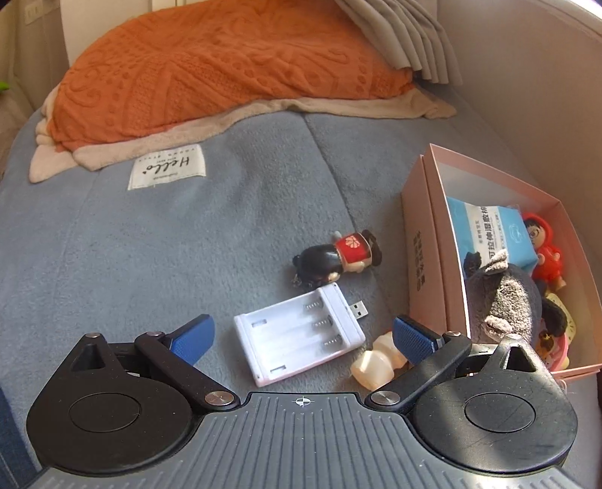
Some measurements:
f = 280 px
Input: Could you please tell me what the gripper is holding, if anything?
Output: Nothing, its fingers are open.
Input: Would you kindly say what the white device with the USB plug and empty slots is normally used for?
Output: Charging batteries.
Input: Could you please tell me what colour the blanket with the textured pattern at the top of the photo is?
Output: The blanket is orange with a pale peach edge.
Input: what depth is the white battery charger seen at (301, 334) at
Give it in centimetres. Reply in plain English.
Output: Roughly 17.9 centimetres.
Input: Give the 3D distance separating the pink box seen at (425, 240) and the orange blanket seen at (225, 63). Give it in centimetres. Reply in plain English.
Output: About 32.6 centimetres.
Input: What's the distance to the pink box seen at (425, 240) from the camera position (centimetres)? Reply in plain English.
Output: The pink box seen at (425, 240) sits about 19.7 centimetres away.
